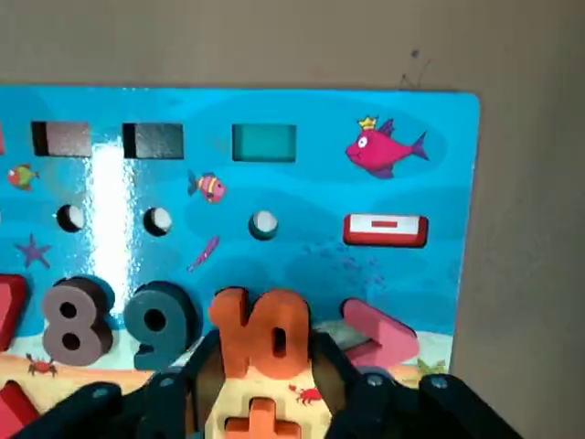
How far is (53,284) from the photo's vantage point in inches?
6.12

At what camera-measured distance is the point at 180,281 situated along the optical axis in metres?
0.151

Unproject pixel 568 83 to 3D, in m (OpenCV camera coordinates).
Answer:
(0.101, -0.051, 0.130)

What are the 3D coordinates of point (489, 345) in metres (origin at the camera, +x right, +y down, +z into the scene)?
(0.085, 0.054, 0.152)

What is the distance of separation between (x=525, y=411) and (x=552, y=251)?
74 mm

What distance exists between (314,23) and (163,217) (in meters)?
0.097

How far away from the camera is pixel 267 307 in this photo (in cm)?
13.9

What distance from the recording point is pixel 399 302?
14.7cm

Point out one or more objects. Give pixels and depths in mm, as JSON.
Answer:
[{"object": "flat wooden board", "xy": [402, 275], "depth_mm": 145}]

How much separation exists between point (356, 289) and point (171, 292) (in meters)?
0.077

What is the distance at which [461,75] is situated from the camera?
132mm

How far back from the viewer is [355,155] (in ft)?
0.448

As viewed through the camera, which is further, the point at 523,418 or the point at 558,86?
the point at 523,418

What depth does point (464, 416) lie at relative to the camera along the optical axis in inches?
3.46

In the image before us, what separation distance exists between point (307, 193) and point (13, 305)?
5.44 inches

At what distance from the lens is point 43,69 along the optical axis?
5.60 inches
